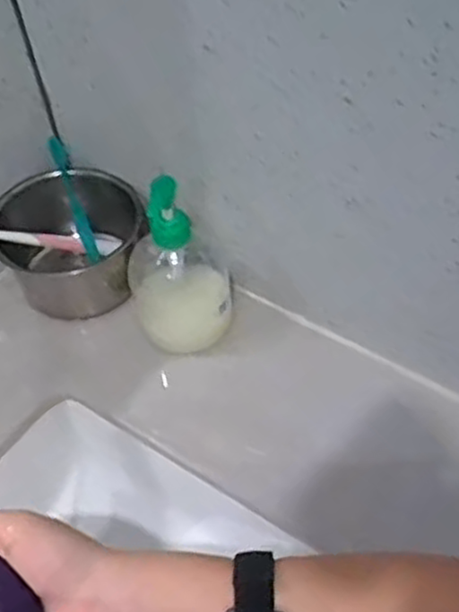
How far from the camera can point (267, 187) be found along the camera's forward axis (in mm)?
583

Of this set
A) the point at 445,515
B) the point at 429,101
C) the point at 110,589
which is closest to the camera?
the point at 110,589

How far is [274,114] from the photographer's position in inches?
20.54

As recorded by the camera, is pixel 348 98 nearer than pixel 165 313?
Yes

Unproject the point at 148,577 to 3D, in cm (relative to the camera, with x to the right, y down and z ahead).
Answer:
(-4.4, 15.0, 39.2)

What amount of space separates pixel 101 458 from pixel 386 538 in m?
0.278

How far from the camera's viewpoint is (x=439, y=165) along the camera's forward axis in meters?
0.462

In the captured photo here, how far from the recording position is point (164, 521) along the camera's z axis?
0.672m

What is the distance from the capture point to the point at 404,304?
0.578m

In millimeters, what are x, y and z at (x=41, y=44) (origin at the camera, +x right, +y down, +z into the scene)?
(-157, -222, 635)

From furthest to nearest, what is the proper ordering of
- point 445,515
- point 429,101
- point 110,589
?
point 445,515, point 429,101, point 110,589

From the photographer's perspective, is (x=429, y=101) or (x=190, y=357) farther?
(x=190, y=357)

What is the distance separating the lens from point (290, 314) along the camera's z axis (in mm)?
683

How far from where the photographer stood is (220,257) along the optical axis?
0.685m

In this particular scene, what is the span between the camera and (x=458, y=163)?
1.482 ft

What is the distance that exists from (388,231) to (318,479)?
215mm

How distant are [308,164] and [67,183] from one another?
273 millimetres

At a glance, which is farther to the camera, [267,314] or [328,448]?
[267,314]

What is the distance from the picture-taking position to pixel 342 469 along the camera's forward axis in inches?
23.31

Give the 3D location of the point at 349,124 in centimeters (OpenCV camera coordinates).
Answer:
(8.3, -12.4, 48.4)

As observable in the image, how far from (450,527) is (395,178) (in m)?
0.279

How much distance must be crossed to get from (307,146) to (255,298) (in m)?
0.208

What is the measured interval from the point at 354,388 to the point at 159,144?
27.7 centimetres
